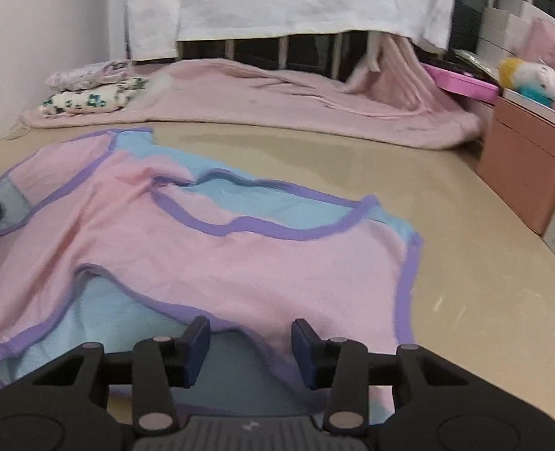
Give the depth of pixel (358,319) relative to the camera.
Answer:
6.3 in.
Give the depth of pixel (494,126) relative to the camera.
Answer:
15.5 in.
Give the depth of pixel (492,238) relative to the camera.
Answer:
11.1 in.
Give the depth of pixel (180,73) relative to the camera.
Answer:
25.9 in.
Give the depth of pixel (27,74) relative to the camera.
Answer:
19.6 in.
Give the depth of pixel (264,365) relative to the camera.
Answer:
5.3 in.
